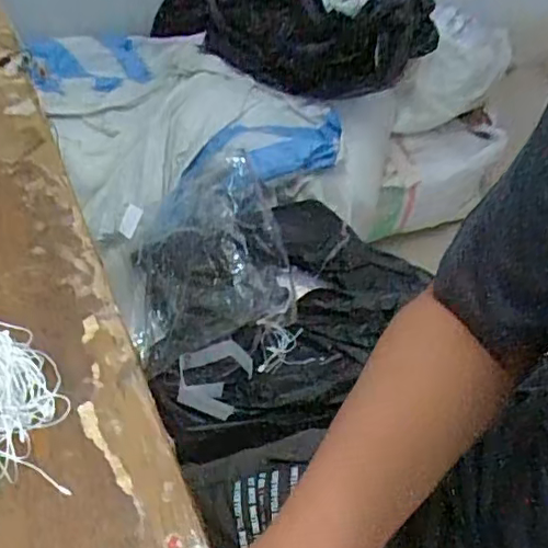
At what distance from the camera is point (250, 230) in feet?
2.83

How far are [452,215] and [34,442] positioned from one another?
1.21m

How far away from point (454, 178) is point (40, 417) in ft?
3.70

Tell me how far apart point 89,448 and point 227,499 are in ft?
0.64

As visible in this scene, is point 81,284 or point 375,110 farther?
point 375,110

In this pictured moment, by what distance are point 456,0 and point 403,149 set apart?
1.022ft

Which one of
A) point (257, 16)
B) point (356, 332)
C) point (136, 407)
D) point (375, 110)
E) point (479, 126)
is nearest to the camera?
point (136, 407)

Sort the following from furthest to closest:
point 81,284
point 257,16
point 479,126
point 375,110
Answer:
point 479,126, point 375,110, point 257,16, point 81,284

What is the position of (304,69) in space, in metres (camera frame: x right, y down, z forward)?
(0.048, -0.331, 1.095)

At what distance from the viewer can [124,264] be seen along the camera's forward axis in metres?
0.89

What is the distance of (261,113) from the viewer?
1.11 metres

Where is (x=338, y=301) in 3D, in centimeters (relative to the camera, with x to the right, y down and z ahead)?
(8.6, 4.0, 84.8)

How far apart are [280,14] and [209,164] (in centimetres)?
26.6

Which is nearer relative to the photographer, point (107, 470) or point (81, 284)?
point (107, 470)

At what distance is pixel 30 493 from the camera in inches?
11.99

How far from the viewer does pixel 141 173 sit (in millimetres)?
1115

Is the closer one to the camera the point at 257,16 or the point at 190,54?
the point at 257,16

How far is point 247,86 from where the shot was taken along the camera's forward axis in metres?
1.12

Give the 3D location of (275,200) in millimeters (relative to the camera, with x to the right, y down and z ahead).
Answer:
(1, -115, 1033)

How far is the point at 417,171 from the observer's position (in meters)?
1.28

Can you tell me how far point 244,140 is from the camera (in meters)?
1.06

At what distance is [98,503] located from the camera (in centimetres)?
30.2

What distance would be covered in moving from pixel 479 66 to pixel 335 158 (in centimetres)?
44.4
